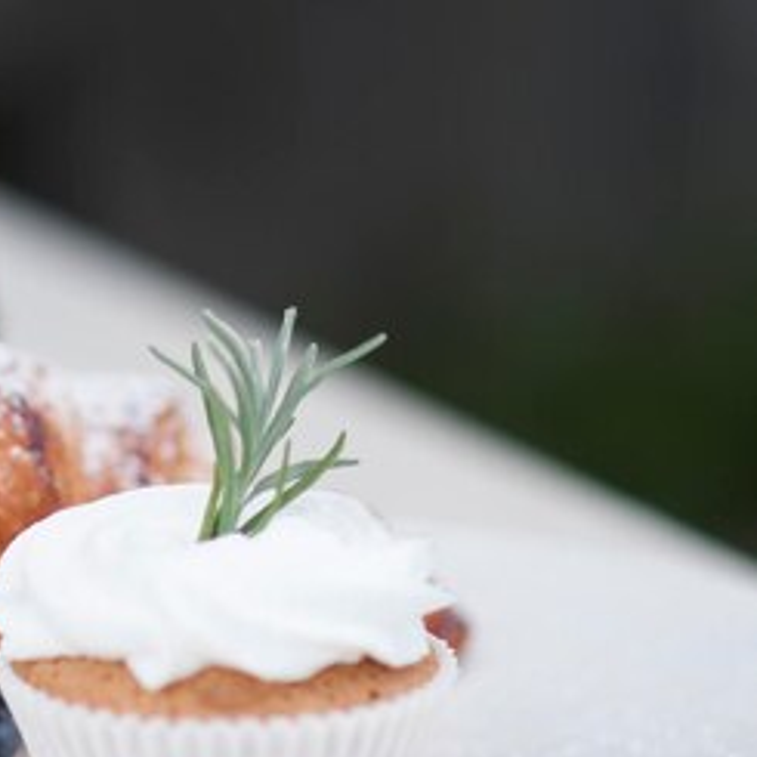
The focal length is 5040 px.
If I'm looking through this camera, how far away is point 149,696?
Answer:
The depth is 74.1cm.
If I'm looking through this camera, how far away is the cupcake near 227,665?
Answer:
The depth is 73.8cm.
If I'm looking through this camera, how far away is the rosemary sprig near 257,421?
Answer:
The depth is 75.1cm.
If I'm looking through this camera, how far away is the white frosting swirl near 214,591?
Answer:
The depth is 73.3cm.
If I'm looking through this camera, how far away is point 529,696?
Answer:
The depth is 83.2cm.
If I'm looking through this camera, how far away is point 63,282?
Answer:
The depth is 132.0cm.
